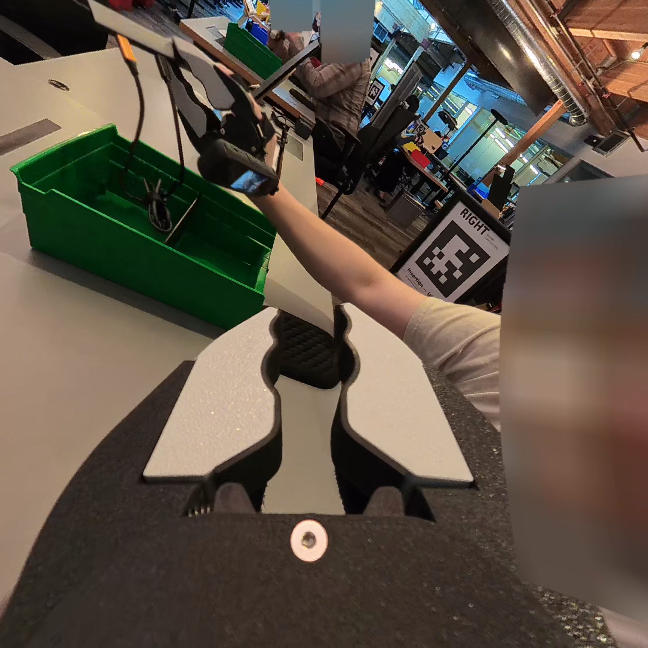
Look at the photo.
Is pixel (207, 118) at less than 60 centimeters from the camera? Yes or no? Yes
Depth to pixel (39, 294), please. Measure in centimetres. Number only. 32.6
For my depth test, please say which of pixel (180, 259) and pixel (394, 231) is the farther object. pixel (394, 231)
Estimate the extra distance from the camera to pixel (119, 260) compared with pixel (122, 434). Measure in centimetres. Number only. 29.3
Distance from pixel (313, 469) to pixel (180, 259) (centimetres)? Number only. 31.5
